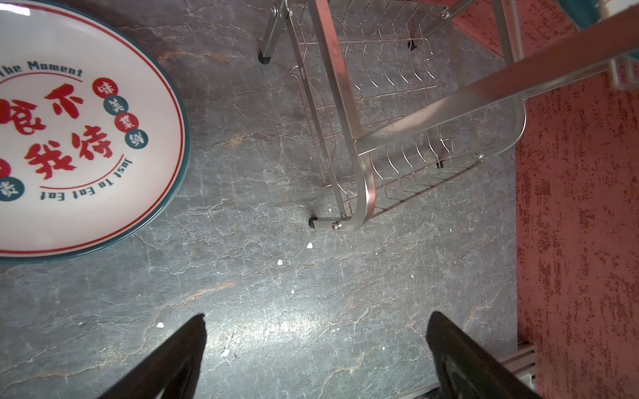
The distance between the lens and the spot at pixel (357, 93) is 38.4cm.
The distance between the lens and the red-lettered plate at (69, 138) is 19.8cm.
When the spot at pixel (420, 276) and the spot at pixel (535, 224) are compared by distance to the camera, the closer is the spot at pixel (420, 276).
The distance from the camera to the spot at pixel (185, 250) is 25.9cm.
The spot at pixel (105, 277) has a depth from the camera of 22.7cm.
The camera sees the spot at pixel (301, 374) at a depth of 31.2cm.
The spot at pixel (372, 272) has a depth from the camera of 37.7cm.
